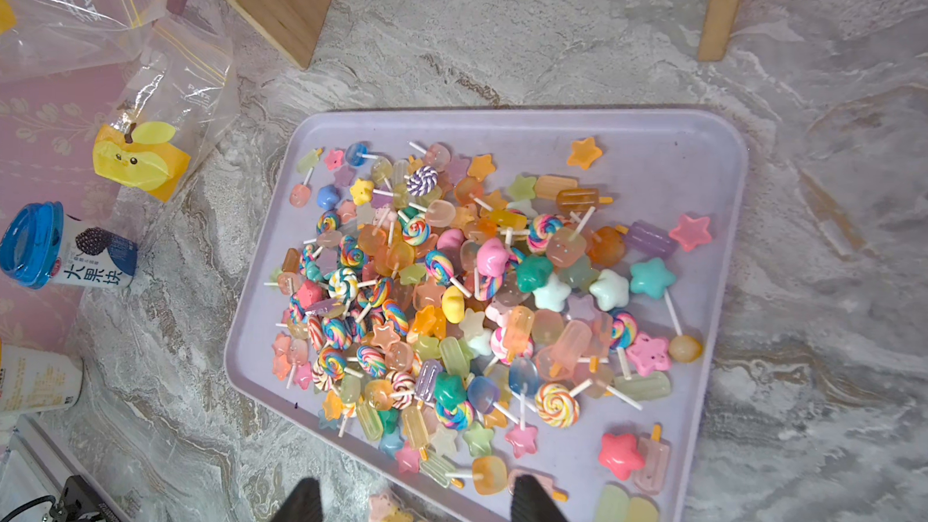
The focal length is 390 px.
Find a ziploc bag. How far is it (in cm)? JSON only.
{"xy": [172, 115], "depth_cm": 43.7}
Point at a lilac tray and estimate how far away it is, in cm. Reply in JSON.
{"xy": [672, 165], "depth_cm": 24.8}
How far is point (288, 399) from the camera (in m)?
0.36
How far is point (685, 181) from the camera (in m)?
0.24
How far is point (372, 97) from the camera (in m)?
0.39
